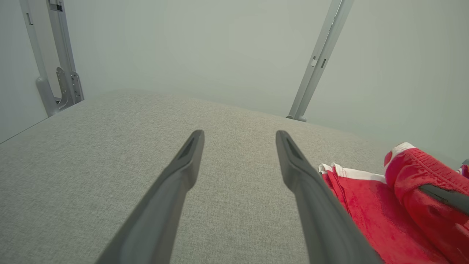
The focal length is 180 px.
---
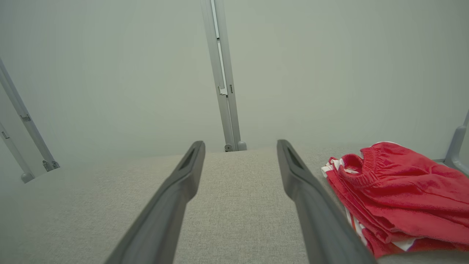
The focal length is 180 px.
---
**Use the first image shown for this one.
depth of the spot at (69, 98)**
0.796 m.

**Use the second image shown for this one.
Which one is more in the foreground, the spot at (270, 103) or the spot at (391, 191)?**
The spot at (391, 191).

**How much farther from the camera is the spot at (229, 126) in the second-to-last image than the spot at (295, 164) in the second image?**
0.272 m.

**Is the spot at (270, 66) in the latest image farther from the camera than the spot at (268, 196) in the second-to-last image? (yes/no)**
Yes.

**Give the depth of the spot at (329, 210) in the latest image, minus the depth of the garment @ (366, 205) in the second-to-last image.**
-0.180 m.

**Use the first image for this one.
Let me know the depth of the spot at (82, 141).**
0.257 m.

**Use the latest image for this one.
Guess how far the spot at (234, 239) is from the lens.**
0.250 m.

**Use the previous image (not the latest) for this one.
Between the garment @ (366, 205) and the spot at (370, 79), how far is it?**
0.661 m.

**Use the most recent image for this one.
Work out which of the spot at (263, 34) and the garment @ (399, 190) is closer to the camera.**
The garment @ (399, 190).

